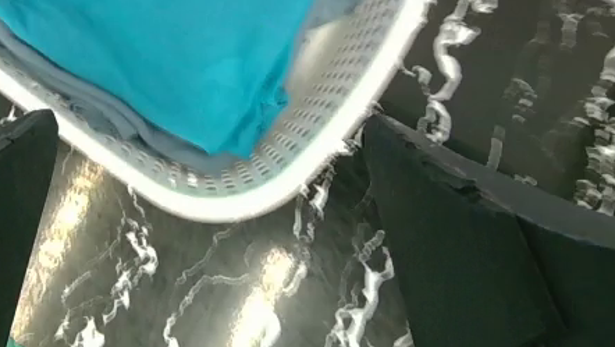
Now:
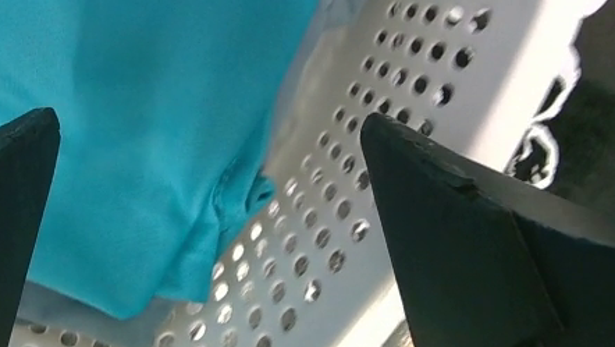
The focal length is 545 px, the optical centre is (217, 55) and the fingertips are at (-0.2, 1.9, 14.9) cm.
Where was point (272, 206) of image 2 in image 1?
[286, 122]
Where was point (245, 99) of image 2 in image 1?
[276, 45]
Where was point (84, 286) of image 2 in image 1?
[192, 133]
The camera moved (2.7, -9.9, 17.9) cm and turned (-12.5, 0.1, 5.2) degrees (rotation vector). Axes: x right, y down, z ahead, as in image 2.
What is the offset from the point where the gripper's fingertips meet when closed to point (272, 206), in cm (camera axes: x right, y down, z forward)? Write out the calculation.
Same point in image 1: (286, 122)
Lens distortion: small
Corrected for the turn = (286, 122) rotated by (12.5, -0.1, -5.2) degrees = (285, -4)
Shift in y = -4 − 206 = -210 px
Pixels from centre = -4 − 55 = -59 px
Depth = (focal length × move down − pixels from centre × move ahead) / shift = (545 × (-9.9) − (-59) × 17.9) / (-210) = (-5395.5 − (-1056.1)) / (-210) = -4339.4 / (-210) = 20.7 cm
Right of the camera = (x − centre x) × depth / focal length = (272 − 217) × 20.7 / 545 = 2.1 cm
Down from the camera = (y − centre y) × depth / focal length = (206 − 55) × 20.7 / 545 = 5.7 cm
Offset = (right, down, depth) − fingertips = (2.1, 5.7, 20.7) − (-0.2, 1.9, 14.9) = (2.3, 3.8, 5.8) cm
Between the fingers? no
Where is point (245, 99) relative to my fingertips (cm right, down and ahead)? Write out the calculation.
Same point in image 1: (276, 45)
Lens distortion: small
Corrected for the turn = (276, 45) rotated by (12.5, -0.1, -5.2) degrees = (270, -82)
Shift in y = -82 − 99 = -181 px
Pixels from centre = -82 − 55 = -137 px
Depth = (focal length × move down − pixels from centre × move ahead) / shift = (545 × (-9.9) − (-137) × 17.9) / (-181) = (-5395.5 − (-2452.3)) / (-181) = -2943.2 / (-181) = 16.3 cm
Right of the camera = (x − centre x) × depth / focal length = (245 − 217) × 16.3 / 545 = 0.8 cm
Down from the camera = (y − centre y) × depth / focal length = (99 − 55) × 16.3 / 545 = 1.3 cm
Offset = (right, down, depth) − fingertips = (0.8, 1.3, 16.3) − (-0.2, 1.9, 14.9) = (1.0, -0.6, 1.4) cm
Between the fingers? maybe
